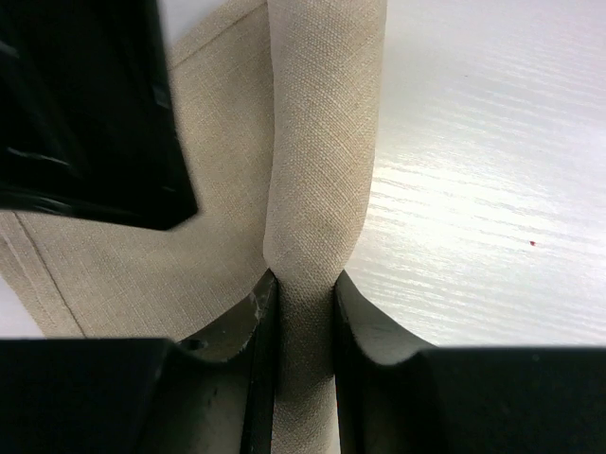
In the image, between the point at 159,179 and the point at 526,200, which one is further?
the point at 526,200

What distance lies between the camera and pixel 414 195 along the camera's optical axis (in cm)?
16.2

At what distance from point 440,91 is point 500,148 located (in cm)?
3.6

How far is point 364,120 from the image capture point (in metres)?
0.136

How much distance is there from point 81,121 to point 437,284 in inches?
5.57

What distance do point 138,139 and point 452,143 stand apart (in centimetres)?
13.0

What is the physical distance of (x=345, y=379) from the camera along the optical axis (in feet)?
0.308

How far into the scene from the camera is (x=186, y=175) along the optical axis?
98mm

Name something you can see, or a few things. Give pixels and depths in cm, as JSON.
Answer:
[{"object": "napkin", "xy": [322, 142], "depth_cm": 13.2}]

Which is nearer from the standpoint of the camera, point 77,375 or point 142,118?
point 77,375

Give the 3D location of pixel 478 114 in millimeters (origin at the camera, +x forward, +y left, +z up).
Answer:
(163, -75, 50)

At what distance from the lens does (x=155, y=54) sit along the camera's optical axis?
2.91 inches

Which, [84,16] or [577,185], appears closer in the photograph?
[84,16]

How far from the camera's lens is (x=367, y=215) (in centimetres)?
16.2

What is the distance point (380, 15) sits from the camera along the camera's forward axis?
5.38 inches

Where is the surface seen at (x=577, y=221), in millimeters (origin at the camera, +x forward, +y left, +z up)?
(161, -118, 3)

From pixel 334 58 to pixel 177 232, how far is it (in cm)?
9.6

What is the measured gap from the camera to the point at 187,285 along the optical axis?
0.161m
